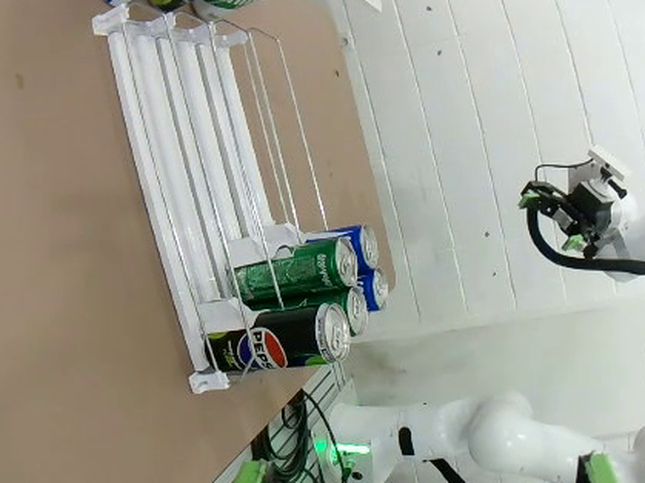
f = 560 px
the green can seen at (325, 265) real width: 0.043 metres
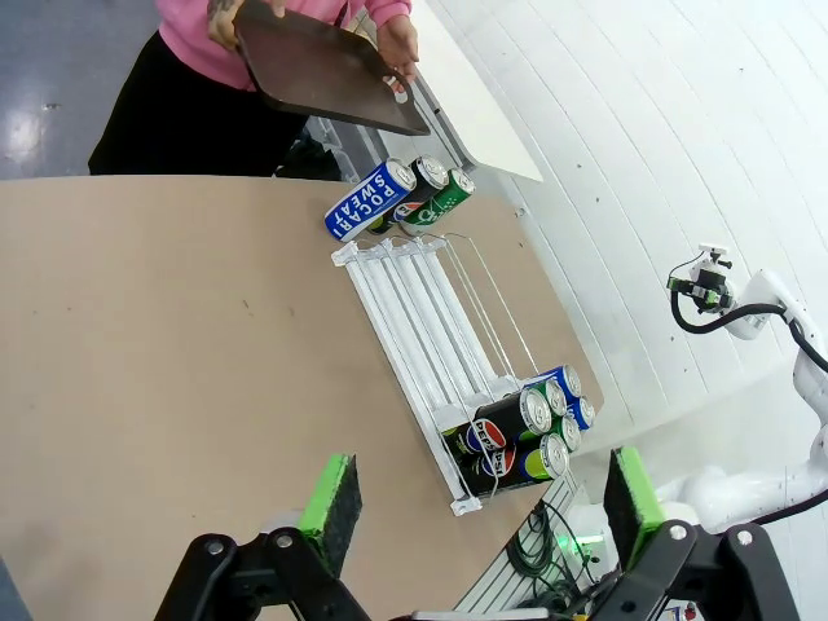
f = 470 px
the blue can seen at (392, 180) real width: 0.048 metres
